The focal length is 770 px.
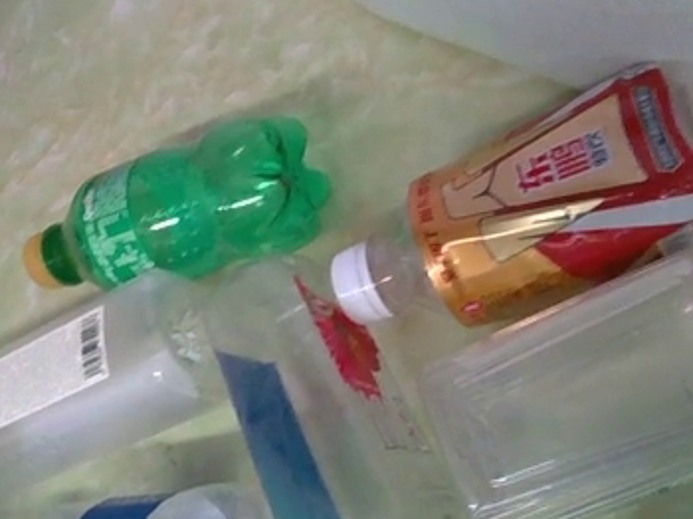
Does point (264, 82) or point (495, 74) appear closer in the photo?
point (495, 74)

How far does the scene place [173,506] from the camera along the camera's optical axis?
0.942 feet

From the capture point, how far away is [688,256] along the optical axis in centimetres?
21.7

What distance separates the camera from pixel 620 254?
235mm

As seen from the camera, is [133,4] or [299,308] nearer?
[299,308]

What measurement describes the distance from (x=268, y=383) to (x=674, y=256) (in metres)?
0.140

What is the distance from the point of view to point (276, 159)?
1.039 ft

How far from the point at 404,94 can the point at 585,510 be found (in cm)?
20.2

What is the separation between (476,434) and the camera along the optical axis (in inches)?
8.80

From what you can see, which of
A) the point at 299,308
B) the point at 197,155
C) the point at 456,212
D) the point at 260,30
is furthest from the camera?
the point at 260,30

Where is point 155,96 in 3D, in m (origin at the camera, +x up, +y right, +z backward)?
(0.093, -0.109, -0.438)

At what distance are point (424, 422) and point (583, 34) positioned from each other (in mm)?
149

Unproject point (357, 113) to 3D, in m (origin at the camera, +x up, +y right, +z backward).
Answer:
(0.067, 0.005, -0.360)

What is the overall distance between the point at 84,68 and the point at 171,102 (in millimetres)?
90

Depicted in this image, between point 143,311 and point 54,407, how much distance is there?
5.8 centimetres

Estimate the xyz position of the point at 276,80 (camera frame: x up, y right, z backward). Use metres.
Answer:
(0.091, -0.036, -0.393)

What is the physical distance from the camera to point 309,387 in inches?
10.45

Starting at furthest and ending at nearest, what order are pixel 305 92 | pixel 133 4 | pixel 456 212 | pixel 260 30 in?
pixel 133 4 → pixel 260 30 → pixel 305 92 → pixel 456 212

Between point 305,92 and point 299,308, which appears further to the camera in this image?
point 305,92

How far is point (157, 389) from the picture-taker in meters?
0.311

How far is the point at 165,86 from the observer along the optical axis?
43.7cm

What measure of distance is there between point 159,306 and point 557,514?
0.179m

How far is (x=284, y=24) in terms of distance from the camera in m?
0.402
